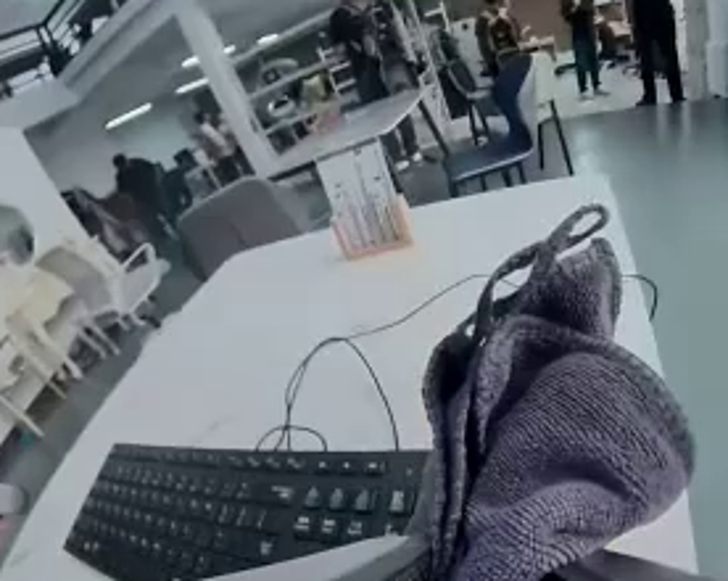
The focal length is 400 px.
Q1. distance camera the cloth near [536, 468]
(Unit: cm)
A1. 7.8 cm

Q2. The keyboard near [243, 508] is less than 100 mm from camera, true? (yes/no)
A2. no

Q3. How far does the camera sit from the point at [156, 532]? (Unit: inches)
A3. 10.9 in

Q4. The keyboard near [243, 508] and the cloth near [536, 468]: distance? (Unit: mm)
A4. 243 mm

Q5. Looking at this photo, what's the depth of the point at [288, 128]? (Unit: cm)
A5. 472.7 cm

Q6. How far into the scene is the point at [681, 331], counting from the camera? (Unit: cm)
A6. 109.1 cm

